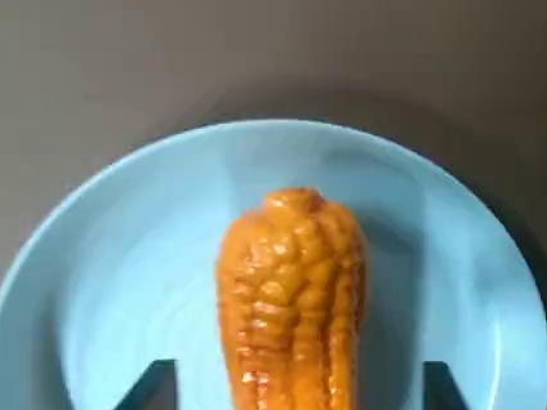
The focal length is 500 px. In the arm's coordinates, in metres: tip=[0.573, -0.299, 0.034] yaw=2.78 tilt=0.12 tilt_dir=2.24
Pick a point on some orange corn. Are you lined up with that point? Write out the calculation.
Orange corn: pixel (293, 257)
Going straight down, the gripper lands at: (303, 372)
Error right in the image: about -0.002 m
Error up in the image: about 0.043 m
Image right, in the arm's axes = (cos(yaw), sin(yaw)) = (cos(2.78), sin(2.78)) = (-0.935, 0.354)
Image up, in the arm's axes = (-sin(yaw), cos(yaw)) = (-0.354, -0.935)
Move = error right * image right + error up * image up = -0.002 * (-0.935, 0.354) + 0.043 * (-0.354, -0.935) = (-0.013, -0.041) m
Target = tip + move = (0.573, -0.299) + (-0.013, -0.041) = (0.560, -0.340) m
Length of the move = sqrt((-0.013)^2 + (-0.041)^2) = 0.043 m
Lined up (within 0.02 m)? 0.043 >= 0.02, so no
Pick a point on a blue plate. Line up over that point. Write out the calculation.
Blue plate: pixel (106, 293)
Going straight down, the gripper lands at: (303, 372)
Error right in the image: about -0.066 m
Error up in the image: about 0.019 m
Image right, in the arm's axes = (cos(yaw), sin(yaw)) = (cos(2.78), sin(2.78)) = (-0.935, 0.354)
Image up, in the arm's axes = (-sin(yaw), cos(yaw)) = (-0.354, -0.935)
Move = error right * image right + error up * image up = -0.066 * (-0.935, 0.354) + 0.019 * (-0.354, -0.935) = (0.055, -0.041) m
Target = tip + move = (0.573, -0.299) + (0.055, -0.041) = (0.628, -0.340) m
Length of the move = sqrt(0.055^2 + (-0.041)^2) = 0.069 m
Already lined up (within 0.02 m)? 0.069 >= 0.02, so no
